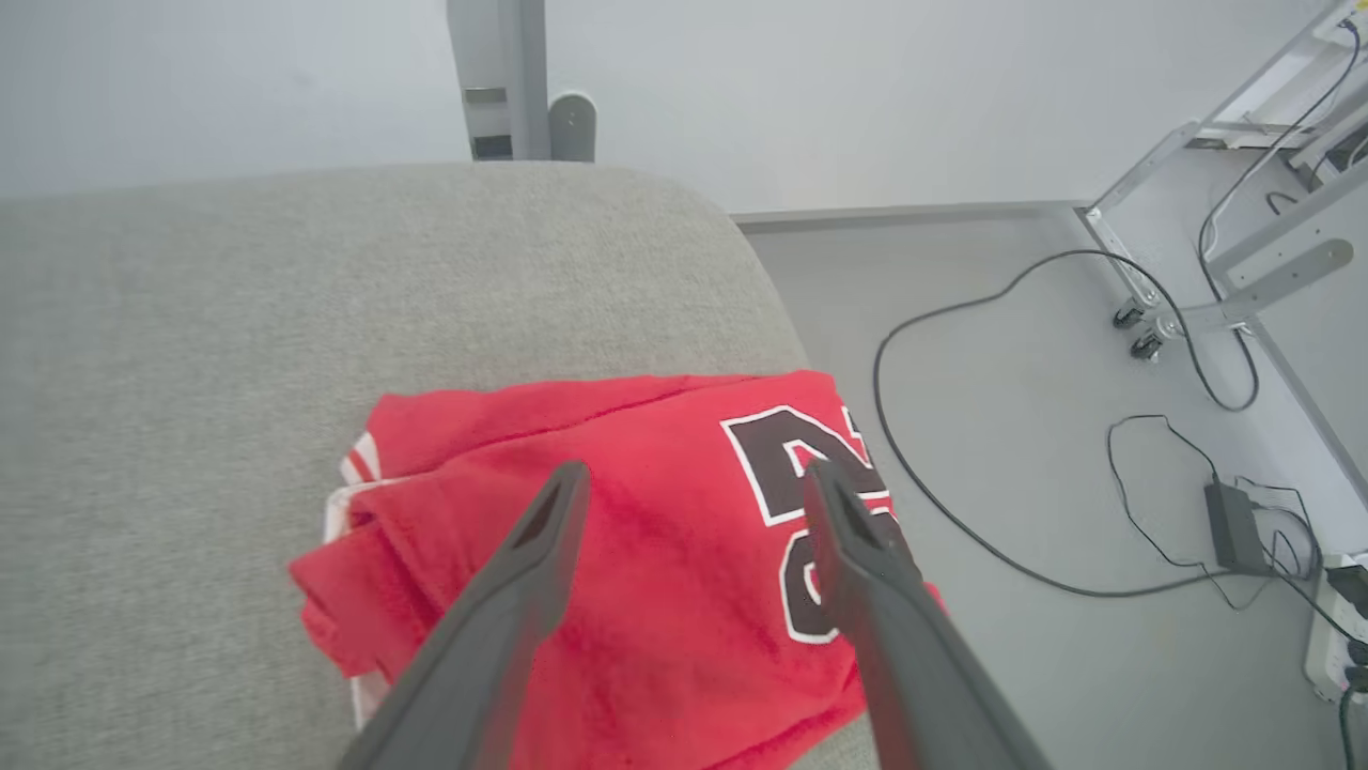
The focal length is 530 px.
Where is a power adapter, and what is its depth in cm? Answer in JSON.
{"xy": [1234, 523], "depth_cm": 68.5}
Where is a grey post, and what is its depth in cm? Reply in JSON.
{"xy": [529, 86], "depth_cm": 46.5}
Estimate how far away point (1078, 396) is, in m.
0.757
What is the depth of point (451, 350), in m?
0.259
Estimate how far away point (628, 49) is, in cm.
47.1
